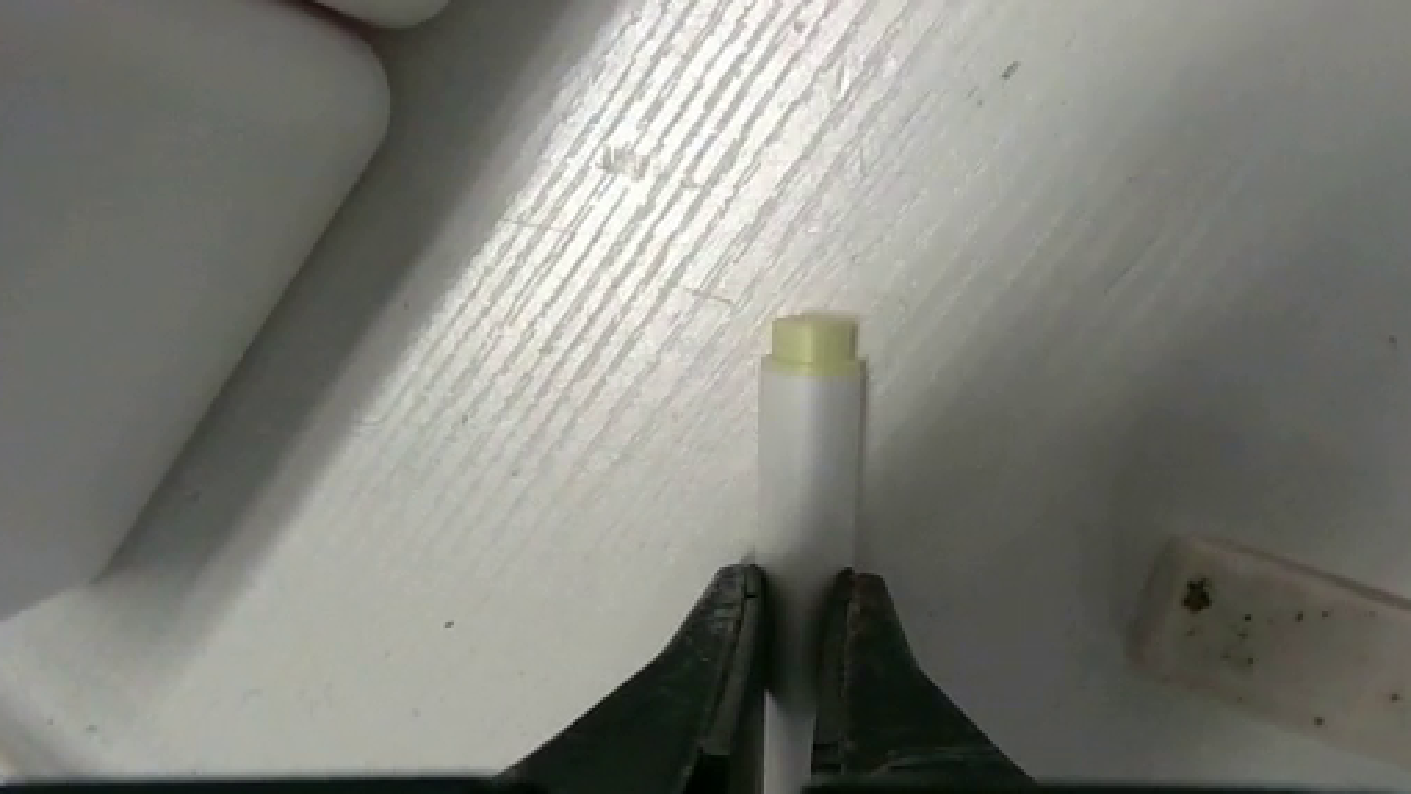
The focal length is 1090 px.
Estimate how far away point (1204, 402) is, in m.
0.14
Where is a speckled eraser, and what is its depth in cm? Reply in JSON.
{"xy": [1351, 665], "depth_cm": 14.0}
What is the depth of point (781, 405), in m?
0.14
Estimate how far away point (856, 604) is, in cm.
12.7
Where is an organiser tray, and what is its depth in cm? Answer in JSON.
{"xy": [175, 217], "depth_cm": 11.0}
